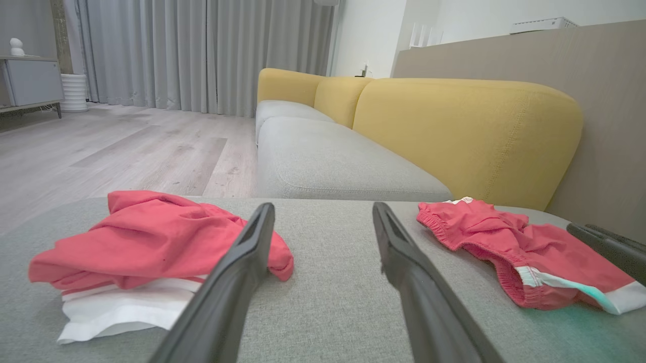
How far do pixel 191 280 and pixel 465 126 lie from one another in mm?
861

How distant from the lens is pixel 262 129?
4.690 feet

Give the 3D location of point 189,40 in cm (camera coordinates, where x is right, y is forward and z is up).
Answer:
(-163.7, 292.6, 186.2)

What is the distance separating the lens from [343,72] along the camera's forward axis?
2.763m

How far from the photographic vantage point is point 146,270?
182 millimetres

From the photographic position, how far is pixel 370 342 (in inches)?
7.99

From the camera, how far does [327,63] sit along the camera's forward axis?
336.9cm

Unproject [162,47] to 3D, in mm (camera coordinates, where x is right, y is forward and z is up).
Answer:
(-1941, 2880, 1757)

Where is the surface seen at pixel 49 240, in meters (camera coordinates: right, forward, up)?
(-0.323, 0.273, -0.057)

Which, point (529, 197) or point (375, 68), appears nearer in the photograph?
point (529, 197)

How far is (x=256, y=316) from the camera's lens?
0.209 m

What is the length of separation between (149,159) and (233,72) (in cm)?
217.3

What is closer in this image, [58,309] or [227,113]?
[58,309]

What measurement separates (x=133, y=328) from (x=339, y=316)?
6.40 inches

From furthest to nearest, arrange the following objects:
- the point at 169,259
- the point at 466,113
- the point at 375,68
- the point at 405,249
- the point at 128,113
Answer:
1. the point at 128,113
2. the point at 375,68
3. the point at 466,113
4. the point at 169,259
5. the point at 405,249

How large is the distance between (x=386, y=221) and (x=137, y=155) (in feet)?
6.247

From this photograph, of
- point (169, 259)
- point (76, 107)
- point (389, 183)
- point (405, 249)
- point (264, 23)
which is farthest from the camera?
point (264, 23)

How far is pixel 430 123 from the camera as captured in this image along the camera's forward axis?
3.085ft

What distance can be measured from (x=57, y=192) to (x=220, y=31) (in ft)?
9.155

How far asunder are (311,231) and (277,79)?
264.7 centimetres

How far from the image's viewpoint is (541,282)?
9.66 inches

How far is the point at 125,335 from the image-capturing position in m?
0.179

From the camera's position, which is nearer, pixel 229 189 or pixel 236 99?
pixel 229 189
